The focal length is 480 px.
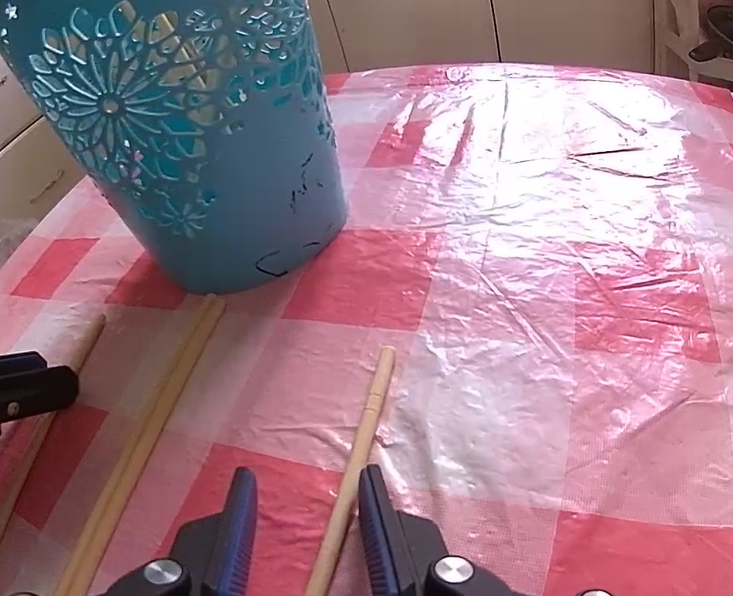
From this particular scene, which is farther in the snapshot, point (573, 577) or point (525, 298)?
point (525, 298)

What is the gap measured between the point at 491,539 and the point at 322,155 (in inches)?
6.10

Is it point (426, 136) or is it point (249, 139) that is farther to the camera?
point (426, 136)

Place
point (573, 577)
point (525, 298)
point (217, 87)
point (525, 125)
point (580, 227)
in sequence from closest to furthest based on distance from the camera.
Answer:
point (573, 577) < point (217, 87) < point (525, 298) < point (580, 227) < point (525, 125)

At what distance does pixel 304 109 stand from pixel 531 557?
0.166m

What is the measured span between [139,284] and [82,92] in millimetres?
121

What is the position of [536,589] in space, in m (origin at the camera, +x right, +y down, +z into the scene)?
(0.044, 0.068, 0.094)

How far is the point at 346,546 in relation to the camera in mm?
114

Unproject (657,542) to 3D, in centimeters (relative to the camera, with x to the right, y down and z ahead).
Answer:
(7.8, 5.8, 9.4)

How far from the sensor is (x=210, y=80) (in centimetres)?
13.7

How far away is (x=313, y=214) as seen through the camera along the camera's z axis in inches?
7.75

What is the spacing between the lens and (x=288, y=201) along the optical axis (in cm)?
18.5

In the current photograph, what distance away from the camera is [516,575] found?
0.098m

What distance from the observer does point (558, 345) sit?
0.148 m

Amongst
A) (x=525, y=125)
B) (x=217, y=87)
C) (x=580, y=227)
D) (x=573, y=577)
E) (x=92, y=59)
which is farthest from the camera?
(x=525, y=125)

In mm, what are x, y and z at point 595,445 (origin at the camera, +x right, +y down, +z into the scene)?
(66, 39, 119)

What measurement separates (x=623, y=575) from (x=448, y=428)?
0.219 feet

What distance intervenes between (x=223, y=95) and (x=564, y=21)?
102.5 centimetres

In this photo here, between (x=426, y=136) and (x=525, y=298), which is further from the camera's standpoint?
(x=426, y=136)

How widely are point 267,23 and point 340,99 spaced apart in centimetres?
21.0

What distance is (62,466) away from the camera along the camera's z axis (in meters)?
0.149

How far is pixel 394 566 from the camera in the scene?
7.7 cm

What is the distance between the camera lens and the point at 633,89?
272 millimetres
